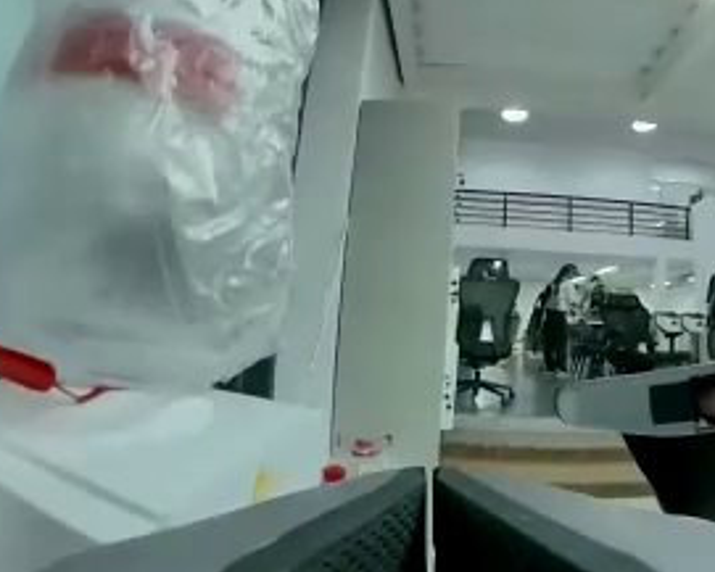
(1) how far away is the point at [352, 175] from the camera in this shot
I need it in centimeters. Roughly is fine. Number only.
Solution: 160
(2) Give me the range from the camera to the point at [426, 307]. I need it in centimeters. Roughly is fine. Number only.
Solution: 148
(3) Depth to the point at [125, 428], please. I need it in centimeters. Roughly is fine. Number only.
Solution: 25
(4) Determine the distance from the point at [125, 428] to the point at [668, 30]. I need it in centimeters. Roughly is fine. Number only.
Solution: 319
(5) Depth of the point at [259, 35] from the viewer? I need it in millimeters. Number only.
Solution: 300
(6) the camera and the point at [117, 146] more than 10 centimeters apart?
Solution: yep
